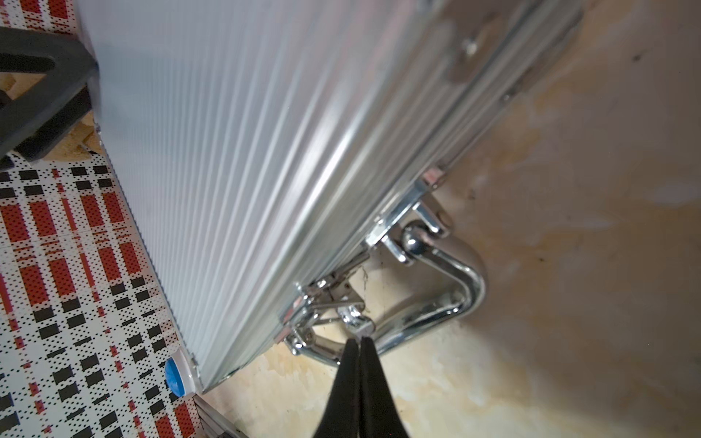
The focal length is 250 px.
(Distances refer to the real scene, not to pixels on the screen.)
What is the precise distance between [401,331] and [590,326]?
6.0 cm

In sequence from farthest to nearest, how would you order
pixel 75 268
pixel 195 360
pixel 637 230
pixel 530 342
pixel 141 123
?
pixel 75 268 → pixel 195 360 → pixel 141 123 → pixel 530 342 → pixel 637 230

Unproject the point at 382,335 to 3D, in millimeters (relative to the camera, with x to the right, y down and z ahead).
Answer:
(15, 51, 112)

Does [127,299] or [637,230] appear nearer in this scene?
[637,230]

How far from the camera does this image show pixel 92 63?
13.5cm

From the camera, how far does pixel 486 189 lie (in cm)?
7.9

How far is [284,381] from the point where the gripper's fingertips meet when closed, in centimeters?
15.5

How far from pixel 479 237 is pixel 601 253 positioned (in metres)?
0.030

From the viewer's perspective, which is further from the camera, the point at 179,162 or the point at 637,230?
the point at 179,162

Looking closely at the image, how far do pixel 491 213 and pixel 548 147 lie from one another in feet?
0.074

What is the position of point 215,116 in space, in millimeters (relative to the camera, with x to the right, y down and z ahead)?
(-35, -25, 65)

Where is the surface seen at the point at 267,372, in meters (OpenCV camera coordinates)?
(-0.078, 0.139, 0.236)

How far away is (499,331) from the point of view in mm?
85

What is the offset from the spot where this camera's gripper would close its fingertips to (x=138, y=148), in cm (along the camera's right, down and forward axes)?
(-10.5, -8.3, 2.7)

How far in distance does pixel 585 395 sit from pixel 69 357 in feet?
2.454

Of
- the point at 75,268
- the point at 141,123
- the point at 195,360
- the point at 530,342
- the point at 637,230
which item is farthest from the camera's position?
the point at 75,268

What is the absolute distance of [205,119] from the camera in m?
0.070

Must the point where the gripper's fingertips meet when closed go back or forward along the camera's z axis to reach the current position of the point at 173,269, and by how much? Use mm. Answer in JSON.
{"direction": "forward", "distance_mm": 32}

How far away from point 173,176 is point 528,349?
143 millimetres

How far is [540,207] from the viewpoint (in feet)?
0.233

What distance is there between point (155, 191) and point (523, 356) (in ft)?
0.548

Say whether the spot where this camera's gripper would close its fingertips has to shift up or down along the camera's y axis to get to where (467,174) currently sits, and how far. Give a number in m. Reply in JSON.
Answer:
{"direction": "up", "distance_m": 0.064}

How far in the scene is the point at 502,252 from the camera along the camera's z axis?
0.080 metres

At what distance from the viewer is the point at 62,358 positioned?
1.510 feet

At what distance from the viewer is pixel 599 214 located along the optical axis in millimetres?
63

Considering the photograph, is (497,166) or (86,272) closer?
(497,166)

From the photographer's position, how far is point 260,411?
270 millimetres
